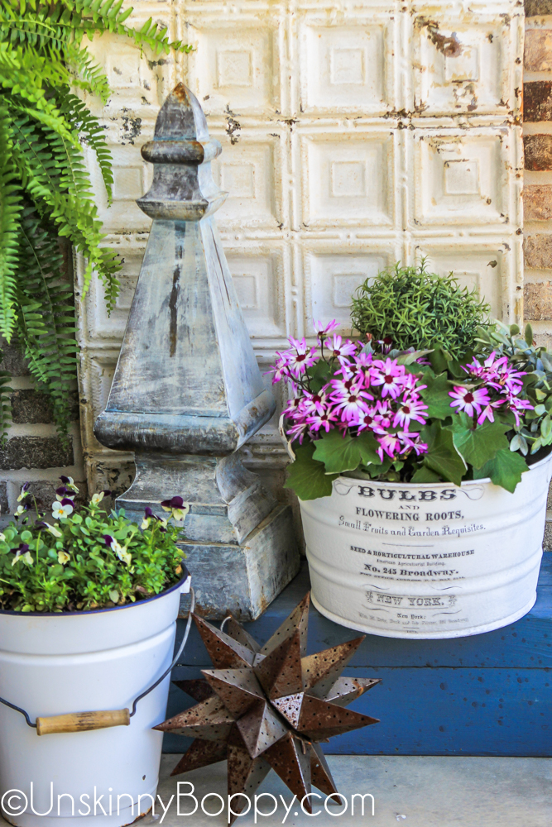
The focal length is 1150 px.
camera to the wooden handle grip at column 82, row 721 distance pls
Report lengths in m. No need to be exact.
1.2 m

camera to pixel column 491, row 604 distance pls
Report lengths in m. No need to be exact.
1.3 m

The weathered wooden finial at column 198, row 381 and the wooden handle grip at column 82, row 721: distance, in m? No need to be exact.
0.4 m

Check: the weathered wooden finial at column 198, row 381 nearer than 0.6 m to camera?
no

Quick one: depth of pixel column 479, row 506, in m? No need to be exact.
1.2 m

What's the as-the-crow-flies distance from pixel column 491, row 604 to pixel column 156, row 456, in m? No need to be exact.
0.4 m

